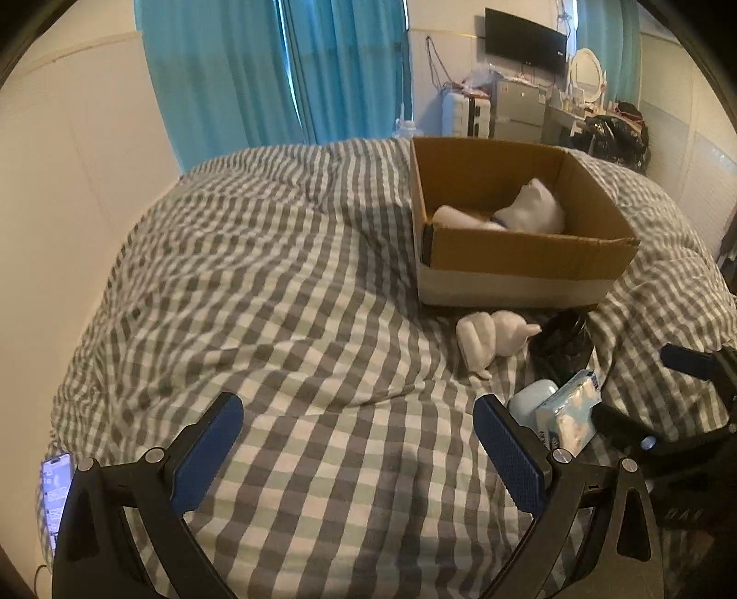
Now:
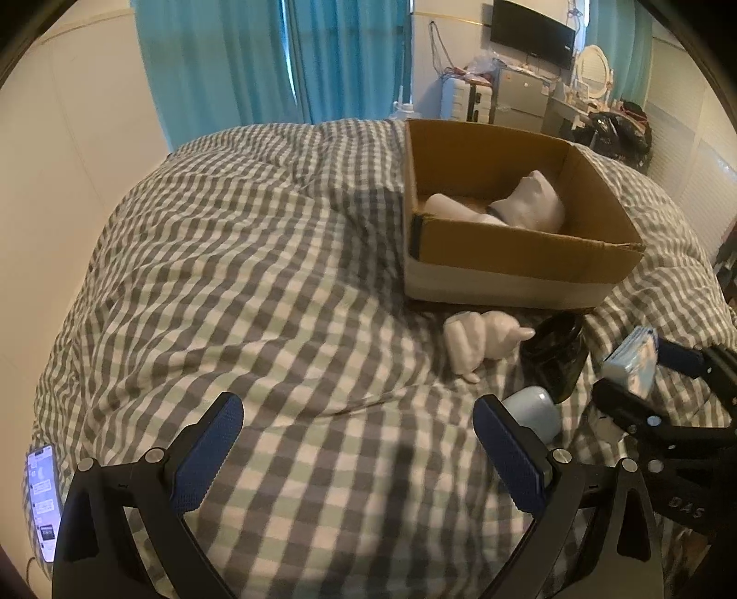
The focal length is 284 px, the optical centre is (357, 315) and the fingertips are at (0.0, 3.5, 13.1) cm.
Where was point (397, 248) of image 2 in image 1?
[409, 258]
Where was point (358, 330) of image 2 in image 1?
[378, 331]
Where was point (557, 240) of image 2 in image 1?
[556, 240]
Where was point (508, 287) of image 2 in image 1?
[514, 288]
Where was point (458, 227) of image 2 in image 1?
[465, 234]
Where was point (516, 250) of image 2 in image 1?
[519, 253]
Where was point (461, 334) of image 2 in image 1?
[472, 332]
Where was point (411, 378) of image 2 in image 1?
[429, 373]
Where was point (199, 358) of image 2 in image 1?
[233, 357]
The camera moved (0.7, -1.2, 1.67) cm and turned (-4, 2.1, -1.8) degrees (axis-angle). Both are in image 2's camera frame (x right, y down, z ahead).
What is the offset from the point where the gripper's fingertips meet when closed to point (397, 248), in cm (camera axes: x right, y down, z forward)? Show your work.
Match in image 1: (409, 258)
Lens distortion: small
Without the rotation = (409, 258) rotated by (4, -2.1, 1.8) degrees = (401, 239)
Disparity in y = 239 - 248 = -9 px, too small to triangulate
Estimated depth ≈ 28.7 cm
Right of the camera = (x - centre x) × depth / focal length = (397 - 357) × 28.7 / 284 = 4.0 cm
Down from the camera = (y - centre y) × depth / focal length = (248 - 315) × 28.7 / 284 = -6.8 cm
Offset = (right, down, depth) - fingertips = (4.0, -6.8, 28.7) - (0.0, 3.5, 13.1) = (4.0, -10.3, 15.6) cm
Is that point where the fingertips would close? no
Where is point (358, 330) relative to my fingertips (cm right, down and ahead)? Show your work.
Match in image 1: (378, 331)
Lens distortion: small
Without the rotation = (378, 331) rotated by (4, -2.1, 1.8) degrees = (367, 312)
Disparity in y = 312 - 330 = -18 px
Pixels from centre = 312 - 315 = -3 px
Depth = (focal length × move down - pixels from centre × move ahead) / disparity = (284 × (-1.2) - (-3) × 1.67) / (-18) = (-340.8 - (-5.01)) / (-18) = -335.79 / (-18) = 18.7 cm
Right of the camera = (x - centre x) × depth / focal length = (358 - 357) × 18.7 / 284 = 0.1 cm
Down from the camera = (y - centre y) × depth / focal length = (330 - 315) × 18.7 / 284 = 1.0 cm
Offset = (right, down, depth) - fingertips = (0.1, 1.0, 18.7) - (0.0, 3.5, 13.1) = (0.1, -2.5, 5.6) cm
Is that point where the fingertips would close? no
